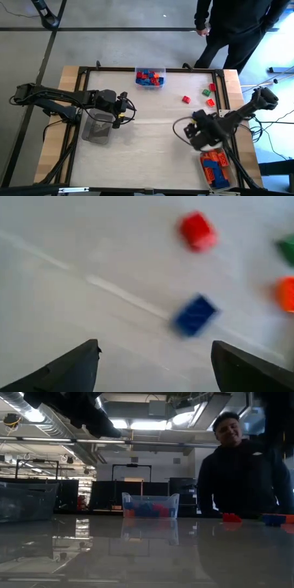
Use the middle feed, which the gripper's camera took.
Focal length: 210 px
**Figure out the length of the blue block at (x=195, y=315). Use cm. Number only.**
5.5

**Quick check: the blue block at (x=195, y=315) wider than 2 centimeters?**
Yes

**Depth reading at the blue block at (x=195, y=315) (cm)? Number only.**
25.2

